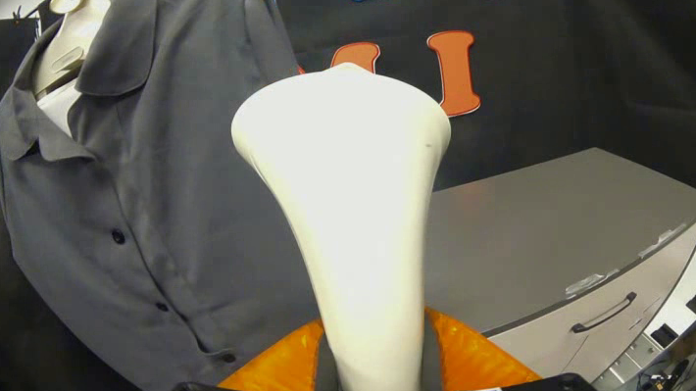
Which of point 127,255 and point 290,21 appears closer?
point 127,255

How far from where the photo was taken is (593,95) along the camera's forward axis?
3.185ft

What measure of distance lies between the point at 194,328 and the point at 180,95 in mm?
287

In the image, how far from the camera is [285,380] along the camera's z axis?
8.5cm

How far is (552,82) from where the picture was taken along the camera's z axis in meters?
1.044

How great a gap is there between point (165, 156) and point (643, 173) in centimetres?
73.4

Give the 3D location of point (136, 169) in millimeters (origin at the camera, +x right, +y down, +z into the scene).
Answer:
(-206, -26, 262)

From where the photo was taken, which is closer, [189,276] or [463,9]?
[189,276]

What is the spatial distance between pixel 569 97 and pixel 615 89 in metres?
0.234

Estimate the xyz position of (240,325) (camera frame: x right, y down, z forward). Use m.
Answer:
(-0.123, 0.167, 0.318)

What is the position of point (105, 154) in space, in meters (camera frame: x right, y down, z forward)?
(-0.244, -0.043, 0.249)

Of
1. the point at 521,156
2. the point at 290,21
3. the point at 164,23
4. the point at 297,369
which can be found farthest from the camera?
the point at 521,156

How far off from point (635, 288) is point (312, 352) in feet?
1.375

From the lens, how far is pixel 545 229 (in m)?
0.384

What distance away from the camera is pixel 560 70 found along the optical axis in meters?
1.017

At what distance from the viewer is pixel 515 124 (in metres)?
1.104

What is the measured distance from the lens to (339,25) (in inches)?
33.65

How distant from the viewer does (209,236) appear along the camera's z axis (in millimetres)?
289

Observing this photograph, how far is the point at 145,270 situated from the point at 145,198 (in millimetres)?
91

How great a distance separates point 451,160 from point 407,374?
109.0 centimetres

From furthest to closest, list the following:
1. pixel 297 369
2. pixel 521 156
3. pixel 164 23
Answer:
pixel 521 156 → pixel 164 23 → pixel 297 369

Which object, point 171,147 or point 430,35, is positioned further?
point 430,35

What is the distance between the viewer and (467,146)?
110.2 cm
